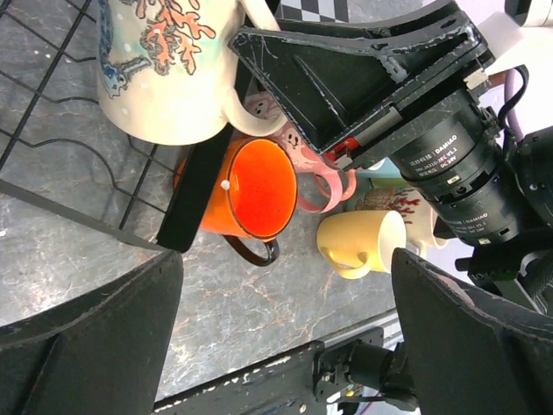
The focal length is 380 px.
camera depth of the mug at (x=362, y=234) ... 0.477 m
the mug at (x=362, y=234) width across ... 0.119 m
